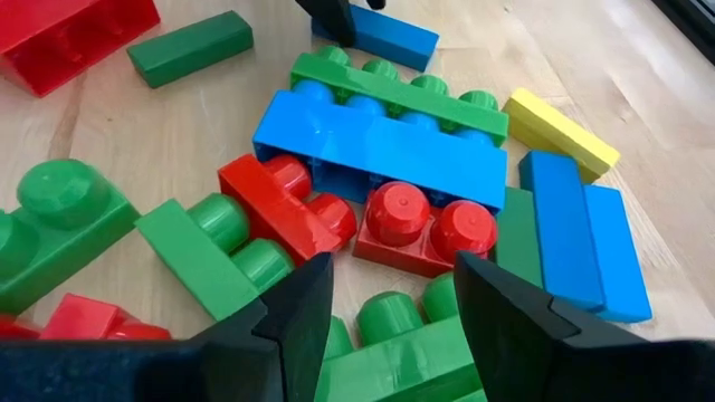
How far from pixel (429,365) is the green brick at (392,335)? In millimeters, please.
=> 18 mm
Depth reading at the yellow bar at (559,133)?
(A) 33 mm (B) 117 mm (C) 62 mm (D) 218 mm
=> (D)
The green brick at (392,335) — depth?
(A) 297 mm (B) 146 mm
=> (B)
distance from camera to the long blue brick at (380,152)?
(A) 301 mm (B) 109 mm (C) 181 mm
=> (C)
